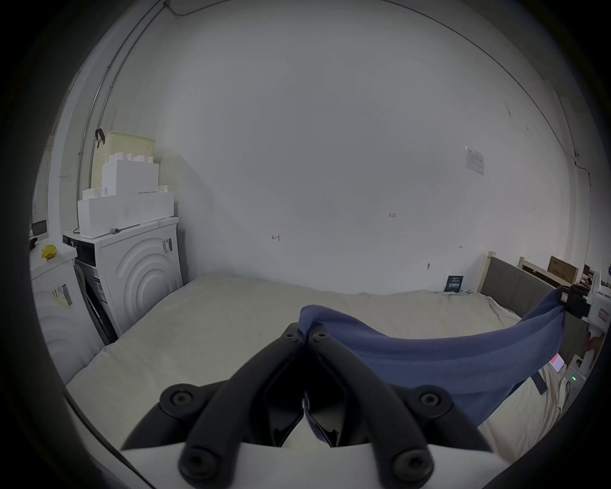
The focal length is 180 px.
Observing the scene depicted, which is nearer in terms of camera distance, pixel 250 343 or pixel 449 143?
pixel 250 343

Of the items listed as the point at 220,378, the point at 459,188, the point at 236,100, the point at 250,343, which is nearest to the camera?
the point at 220,378

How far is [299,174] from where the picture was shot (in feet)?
2.944

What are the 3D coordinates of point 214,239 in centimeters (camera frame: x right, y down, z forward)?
(-55.5, -3.5, 99.9)

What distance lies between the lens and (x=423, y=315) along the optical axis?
744 mm

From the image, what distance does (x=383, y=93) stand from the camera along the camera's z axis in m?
0.750

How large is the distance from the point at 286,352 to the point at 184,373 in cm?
53.0

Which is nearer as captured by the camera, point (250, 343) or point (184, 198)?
point (250, 343)

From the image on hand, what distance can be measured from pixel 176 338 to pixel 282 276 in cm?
66.8

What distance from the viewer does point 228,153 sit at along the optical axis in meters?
0.875

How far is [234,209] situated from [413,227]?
1039 millimetres

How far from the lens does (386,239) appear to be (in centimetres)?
96.7

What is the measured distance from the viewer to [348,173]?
2.912 feet

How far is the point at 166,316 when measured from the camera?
54.3cm

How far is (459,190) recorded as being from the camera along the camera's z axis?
2.852 feet

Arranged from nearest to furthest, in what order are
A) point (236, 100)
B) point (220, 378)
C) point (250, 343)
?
point (220, 378), point (250, 343), point (236, 100)

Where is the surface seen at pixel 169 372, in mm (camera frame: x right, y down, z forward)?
(-390, 362, 328)

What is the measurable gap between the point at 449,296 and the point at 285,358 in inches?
51.40

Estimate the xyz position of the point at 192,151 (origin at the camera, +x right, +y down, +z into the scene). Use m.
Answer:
(-0.702, -0.576, 0.871)

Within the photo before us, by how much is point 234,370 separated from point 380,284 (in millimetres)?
916

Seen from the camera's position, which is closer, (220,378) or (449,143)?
(220,378)

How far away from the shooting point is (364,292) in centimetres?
104.0

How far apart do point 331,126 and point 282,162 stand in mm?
329
